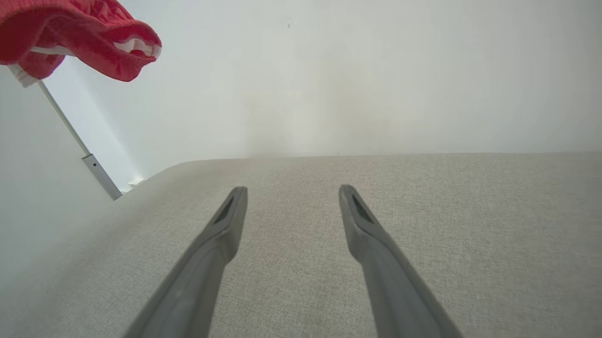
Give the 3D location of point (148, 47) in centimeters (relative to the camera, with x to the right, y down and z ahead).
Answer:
(-19.0, -17.4, 27.7)

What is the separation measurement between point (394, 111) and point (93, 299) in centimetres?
58.3

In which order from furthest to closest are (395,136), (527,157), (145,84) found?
(145,84) > (395,136) > (527,157)

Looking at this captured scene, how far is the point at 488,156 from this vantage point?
1.029ft

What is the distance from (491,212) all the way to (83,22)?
44.2 centimetres

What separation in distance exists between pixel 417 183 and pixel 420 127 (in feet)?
0.826

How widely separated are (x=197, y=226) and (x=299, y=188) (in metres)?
0.154

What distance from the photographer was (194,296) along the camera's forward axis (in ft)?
0.201

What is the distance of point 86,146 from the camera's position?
2.998 feet

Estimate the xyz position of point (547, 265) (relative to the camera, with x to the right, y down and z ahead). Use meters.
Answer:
(0.188, 0.060, 0.165)

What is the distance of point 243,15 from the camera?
50.9cm

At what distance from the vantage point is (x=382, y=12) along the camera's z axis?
1.338 ft

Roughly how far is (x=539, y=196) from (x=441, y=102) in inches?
11.19

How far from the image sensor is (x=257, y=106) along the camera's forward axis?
61.8 cm

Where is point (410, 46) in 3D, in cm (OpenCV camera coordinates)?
(20.1, -26.2, 41.8)

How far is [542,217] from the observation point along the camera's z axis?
20.2cm

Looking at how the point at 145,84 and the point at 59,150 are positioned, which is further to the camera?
the point at 59,150

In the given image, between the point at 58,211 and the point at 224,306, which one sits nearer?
the point at 224,306

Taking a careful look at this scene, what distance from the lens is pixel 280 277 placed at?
21.7cm

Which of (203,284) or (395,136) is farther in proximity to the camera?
(395,136)

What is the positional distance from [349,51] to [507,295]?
0.471 m

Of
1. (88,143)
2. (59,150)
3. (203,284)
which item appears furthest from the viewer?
(88,143)

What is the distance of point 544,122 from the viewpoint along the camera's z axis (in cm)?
39.1
